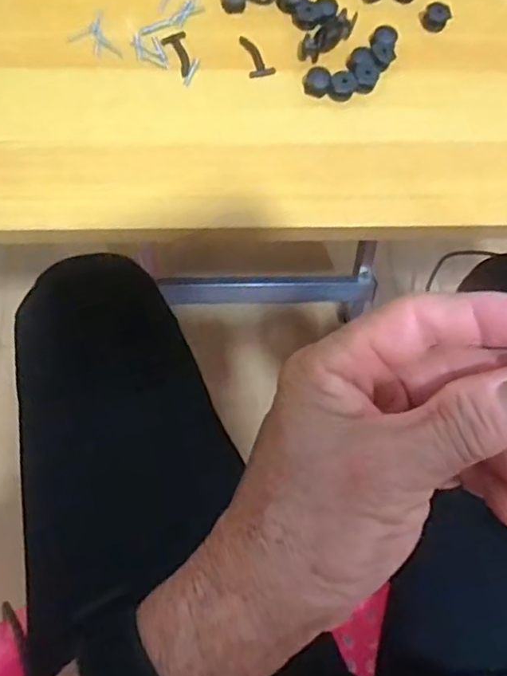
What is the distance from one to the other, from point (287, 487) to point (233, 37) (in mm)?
251

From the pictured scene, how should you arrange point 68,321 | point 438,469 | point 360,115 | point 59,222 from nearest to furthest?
point 438,469, point 59,222, point 360,115, point 68,321

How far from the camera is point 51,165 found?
0.296 m

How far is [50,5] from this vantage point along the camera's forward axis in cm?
32.4

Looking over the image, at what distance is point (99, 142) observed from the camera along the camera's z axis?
11.87 inches

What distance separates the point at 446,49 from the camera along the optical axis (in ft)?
1.096

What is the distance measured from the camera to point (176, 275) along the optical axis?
791 millimetres

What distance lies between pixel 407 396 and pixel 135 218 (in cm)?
15.6

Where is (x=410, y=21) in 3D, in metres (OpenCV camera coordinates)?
(0.087, -0.176, 0.334)

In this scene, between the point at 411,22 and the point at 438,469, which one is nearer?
the point at 438,469

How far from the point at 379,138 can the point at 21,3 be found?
0.210 m

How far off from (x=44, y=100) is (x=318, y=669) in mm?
353

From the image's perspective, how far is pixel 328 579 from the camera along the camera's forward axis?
0.172m

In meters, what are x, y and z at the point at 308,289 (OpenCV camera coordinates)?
(0.070, -0.062, 0.778)

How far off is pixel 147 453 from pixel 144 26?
262 mm

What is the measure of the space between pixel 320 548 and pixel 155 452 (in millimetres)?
256

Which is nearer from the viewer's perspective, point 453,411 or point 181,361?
point 453,411

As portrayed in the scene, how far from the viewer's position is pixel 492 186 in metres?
0.312

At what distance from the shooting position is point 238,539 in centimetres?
18.0

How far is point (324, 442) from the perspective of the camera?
179 mm

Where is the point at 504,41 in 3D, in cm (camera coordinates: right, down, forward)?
(14.3, -16.9, 34.4)

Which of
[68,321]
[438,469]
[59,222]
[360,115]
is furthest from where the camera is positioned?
[68,321]

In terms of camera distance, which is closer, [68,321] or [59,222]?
[59,222]
